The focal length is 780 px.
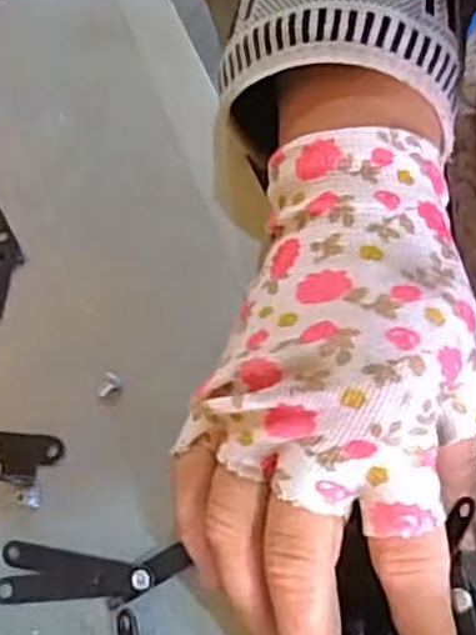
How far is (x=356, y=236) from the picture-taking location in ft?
0.78

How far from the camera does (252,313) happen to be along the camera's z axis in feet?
0.82

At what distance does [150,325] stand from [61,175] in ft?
0.24

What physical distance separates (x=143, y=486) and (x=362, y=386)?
100 mm

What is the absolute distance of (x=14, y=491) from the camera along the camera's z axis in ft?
0.92

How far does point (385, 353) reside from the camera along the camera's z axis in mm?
214

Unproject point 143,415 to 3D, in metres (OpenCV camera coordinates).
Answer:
(-0.033, 0.034, 0.283)

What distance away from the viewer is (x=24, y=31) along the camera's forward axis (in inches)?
13.41

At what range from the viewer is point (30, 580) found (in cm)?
27.3

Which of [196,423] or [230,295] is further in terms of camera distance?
[230,295]

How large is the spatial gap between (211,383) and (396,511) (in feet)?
0.22

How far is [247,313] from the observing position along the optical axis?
25.3 cm

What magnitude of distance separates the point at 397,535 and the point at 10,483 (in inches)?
5.49

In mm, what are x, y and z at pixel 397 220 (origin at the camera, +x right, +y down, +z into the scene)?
(50, -30, 238)

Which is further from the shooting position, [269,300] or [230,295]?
[230,295]

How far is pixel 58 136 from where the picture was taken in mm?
321

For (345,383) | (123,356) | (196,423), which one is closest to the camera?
(345,383)

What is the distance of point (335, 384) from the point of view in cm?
21.3

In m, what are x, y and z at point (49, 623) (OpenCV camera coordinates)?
(-0.060, 0.098, 0.269)

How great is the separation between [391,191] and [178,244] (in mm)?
96

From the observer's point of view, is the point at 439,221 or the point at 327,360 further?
the point at 439,221

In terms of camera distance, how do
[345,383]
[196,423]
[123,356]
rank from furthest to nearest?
[123,356]
[196,423]
[345,383]

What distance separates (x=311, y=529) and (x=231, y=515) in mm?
26
